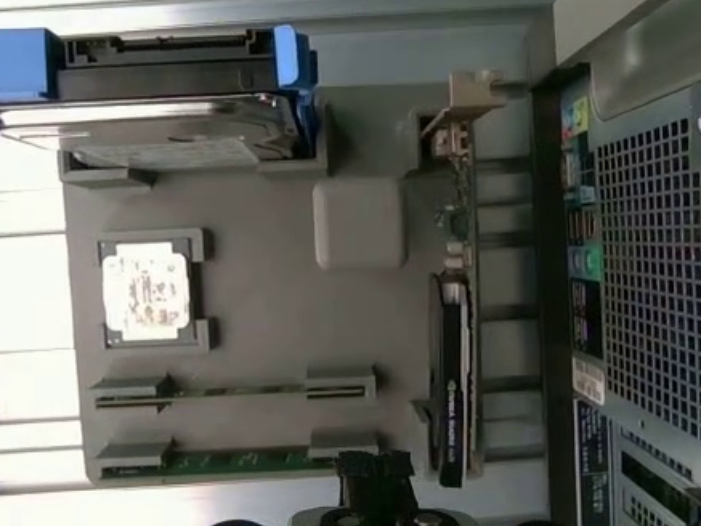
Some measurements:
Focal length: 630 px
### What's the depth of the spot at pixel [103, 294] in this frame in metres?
Along the camera's viewing axis, the spot at pixel [103, 294] is 0.328 m out.

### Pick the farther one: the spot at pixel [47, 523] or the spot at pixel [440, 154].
Checking the spot at pixel [47, 523] against the spot at pixel [440, 154], the farther from the camera turns out to be the spot at pixel [47, 523].

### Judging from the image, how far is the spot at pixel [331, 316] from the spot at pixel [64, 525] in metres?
The 3D distance between the spot at pixel [331, 316] and the spot at pixel [64, 525] comes to 0.193 m.

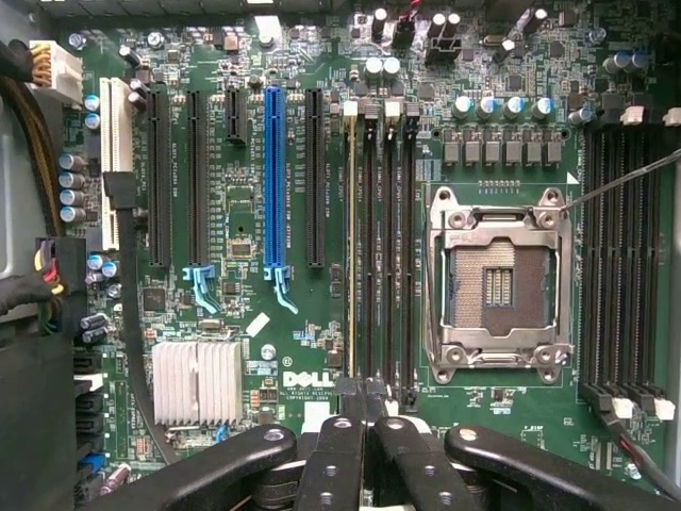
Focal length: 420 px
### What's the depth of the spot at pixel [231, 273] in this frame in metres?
Along the camera's viewing axis, the spot at pixel [231, 273] is 0.223 m out.

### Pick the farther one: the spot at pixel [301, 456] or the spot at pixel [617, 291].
Checking the spot at pixel [301, 456] against the spot at pixel [617, 291], the farther from the camera turns out to be the spot at pixel [617, 291].

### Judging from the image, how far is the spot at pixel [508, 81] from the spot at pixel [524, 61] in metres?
The 3D distance between the spot at pixel [508, 81] and the spot at pixel [524, 61] comes to 0.013 m.

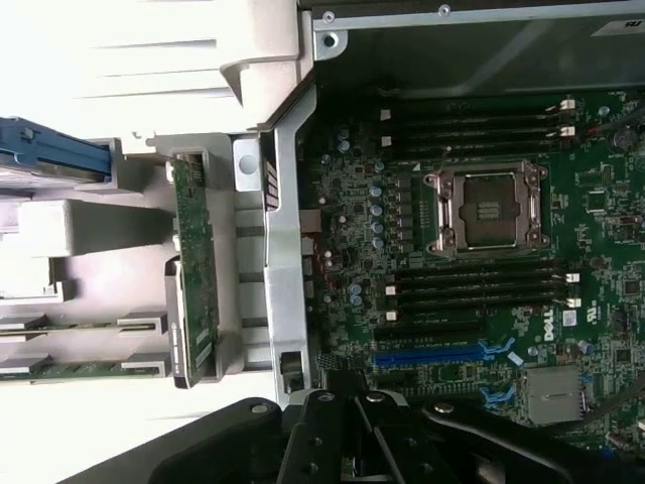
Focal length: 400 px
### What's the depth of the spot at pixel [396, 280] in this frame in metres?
Along the camera's viewing axis, the spot at pixel [396, 280] is 0.319 m out.

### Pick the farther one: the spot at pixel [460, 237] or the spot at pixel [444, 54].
Checking the spot at pixel [460, 237] against the spot at pixel [444, 54], the farther from the camera turns out to be the spot at pixel [460, 237].

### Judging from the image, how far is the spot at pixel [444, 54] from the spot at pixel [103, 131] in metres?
The 3D distance between the spot at pixel [444, 54] and the spot at pixel [103, 131] comes to 0.278 m.

